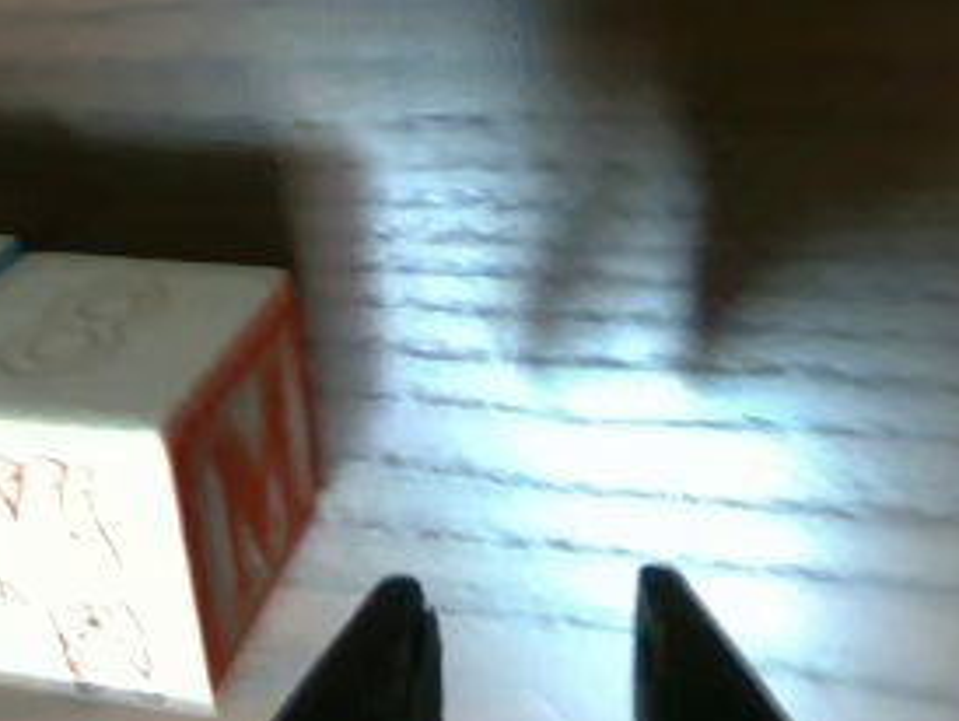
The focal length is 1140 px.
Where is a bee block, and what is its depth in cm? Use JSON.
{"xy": [85, 435], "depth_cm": 9.1}
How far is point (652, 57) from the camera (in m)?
0.098
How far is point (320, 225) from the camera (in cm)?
11.1
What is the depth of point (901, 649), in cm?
11.8
